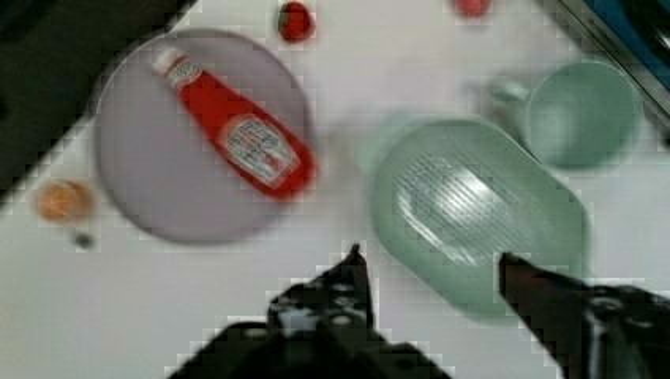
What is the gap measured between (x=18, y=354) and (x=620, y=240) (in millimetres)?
722

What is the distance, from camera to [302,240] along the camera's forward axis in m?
0.577

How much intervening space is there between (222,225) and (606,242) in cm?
45.0

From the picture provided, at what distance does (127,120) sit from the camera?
0.562m

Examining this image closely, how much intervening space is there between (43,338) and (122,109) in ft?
0.936

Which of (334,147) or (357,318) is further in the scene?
(334,147)

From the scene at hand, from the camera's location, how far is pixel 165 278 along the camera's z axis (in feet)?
1.883

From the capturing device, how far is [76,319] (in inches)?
22.59

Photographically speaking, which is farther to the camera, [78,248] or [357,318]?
[78,248]

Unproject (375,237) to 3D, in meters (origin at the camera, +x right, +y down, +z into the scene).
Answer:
(0.039, 0.063, 0.576)

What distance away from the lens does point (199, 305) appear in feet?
1.884

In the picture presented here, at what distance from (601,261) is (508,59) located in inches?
10.36

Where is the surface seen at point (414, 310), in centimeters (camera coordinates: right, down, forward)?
(8.5, 14.7, 57.1)

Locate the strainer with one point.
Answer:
(474, 209)

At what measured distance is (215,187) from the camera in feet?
1.845

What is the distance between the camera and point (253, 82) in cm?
57.0

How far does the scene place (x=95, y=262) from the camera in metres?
0.574
